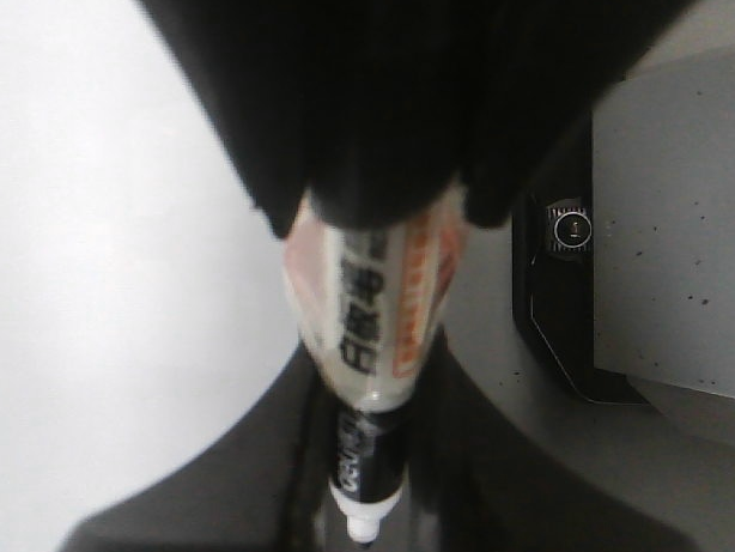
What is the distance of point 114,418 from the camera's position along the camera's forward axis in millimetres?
279

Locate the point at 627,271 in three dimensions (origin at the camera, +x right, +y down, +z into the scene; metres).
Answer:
(0.316, -0.006, 0.714)

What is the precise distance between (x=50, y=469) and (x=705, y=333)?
562mm

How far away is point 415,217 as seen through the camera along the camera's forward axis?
0.254ft

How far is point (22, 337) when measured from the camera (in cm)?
24.7

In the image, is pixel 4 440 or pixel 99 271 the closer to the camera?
pixel 4 440

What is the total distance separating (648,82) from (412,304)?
0.698m

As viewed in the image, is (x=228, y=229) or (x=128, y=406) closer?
(x=128, y=406)

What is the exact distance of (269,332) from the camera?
13.76 inches

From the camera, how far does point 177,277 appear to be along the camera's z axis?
30.1cm

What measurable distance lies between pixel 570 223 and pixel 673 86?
25.0 centimetres

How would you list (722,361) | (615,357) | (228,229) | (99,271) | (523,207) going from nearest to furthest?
(99,271)
(228,229)
(722,361)
(615,357)
(523,207)

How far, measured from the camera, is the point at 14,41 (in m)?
0.238

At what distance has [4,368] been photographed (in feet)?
0.797

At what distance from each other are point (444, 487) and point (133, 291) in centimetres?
23.9

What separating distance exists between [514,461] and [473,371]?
99.0 centimetres

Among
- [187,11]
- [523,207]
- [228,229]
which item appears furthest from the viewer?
[523,207]

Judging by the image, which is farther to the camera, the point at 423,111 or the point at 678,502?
the point at 678,502

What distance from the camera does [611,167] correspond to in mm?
751

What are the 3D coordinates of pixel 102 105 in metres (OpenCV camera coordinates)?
(-0.121, -0.077, 0.267)

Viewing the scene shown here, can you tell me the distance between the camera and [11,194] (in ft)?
0.791

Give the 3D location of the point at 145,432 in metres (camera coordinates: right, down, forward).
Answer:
(-0.107, 0.075, 0.291)

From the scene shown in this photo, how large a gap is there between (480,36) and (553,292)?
2.889ft
